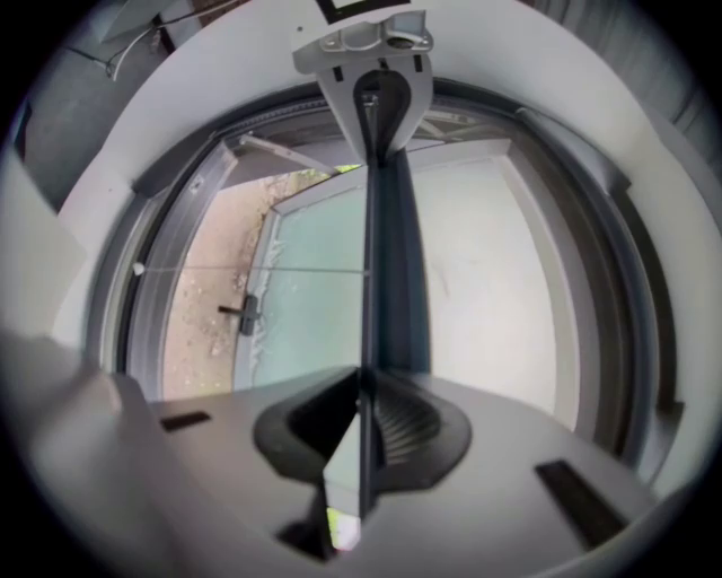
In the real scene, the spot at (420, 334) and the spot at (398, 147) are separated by 18.2 cm, point to point.
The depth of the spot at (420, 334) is 11.2 cm.
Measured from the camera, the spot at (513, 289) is 23.5 cm away.
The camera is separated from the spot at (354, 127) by 12.3 cm.
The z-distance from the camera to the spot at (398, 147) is 14.7 cm.
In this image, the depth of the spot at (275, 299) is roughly 45.6 cm.
